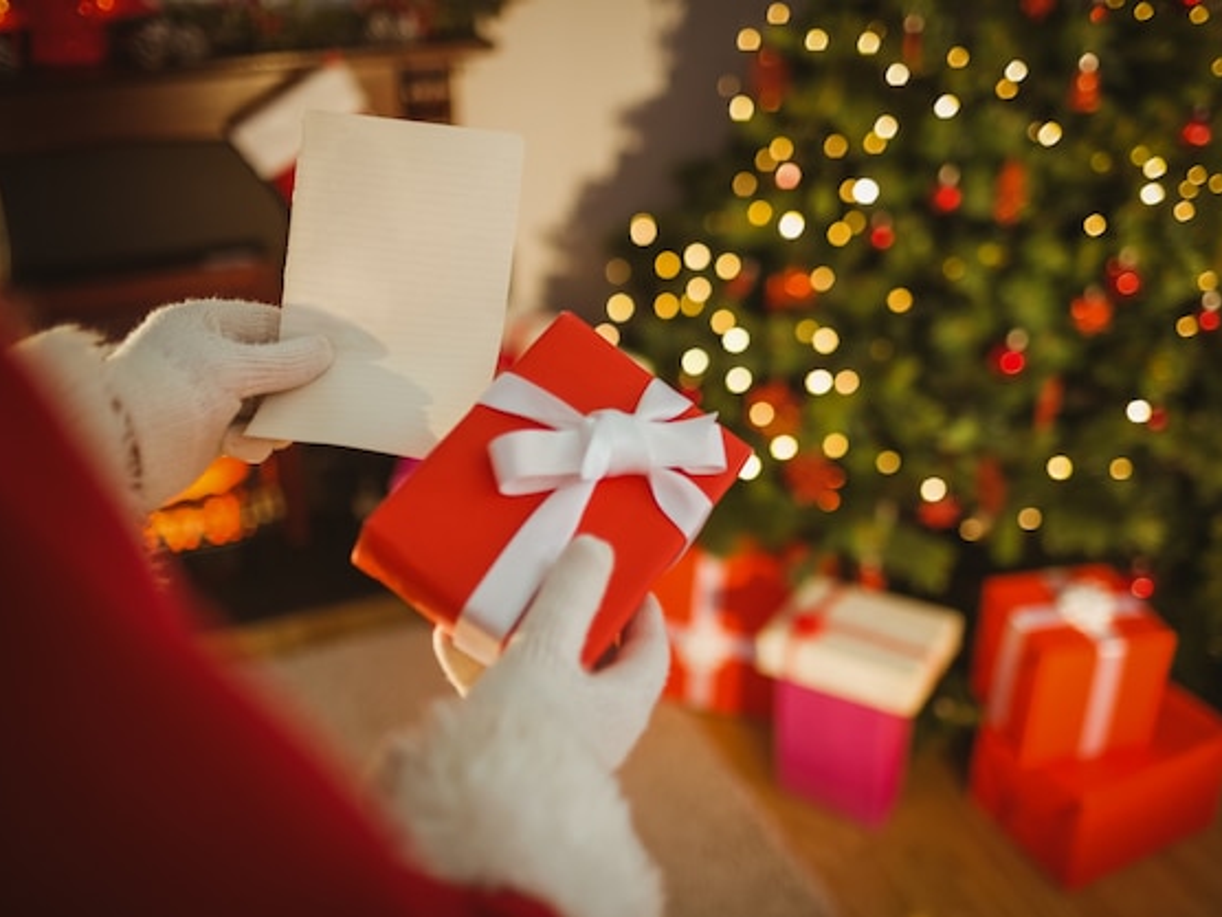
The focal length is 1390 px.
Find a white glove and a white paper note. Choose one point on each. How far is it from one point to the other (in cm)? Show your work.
White glove: pixel (174, 388), depth ≈ 77.2 cm
White paper note: pixel (396, 280), depth ≈ 83.4 cm
Difference across the image ≈ 13.0 cm
Depth difference = 83.4 − 77.2 = 6.2 cm
Straight-line distance = √(difference across the image² + depth difference²) = √(13.0² + 6.2²) = 14.4 cm
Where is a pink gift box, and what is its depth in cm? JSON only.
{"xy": [851, 691], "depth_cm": 149.1}
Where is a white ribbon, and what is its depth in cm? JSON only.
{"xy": [574, 484], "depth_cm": 80.7}
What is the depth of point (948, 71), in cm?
155.2
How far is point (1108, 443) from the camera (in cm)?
163.1
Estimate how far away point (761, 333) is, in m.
1.622
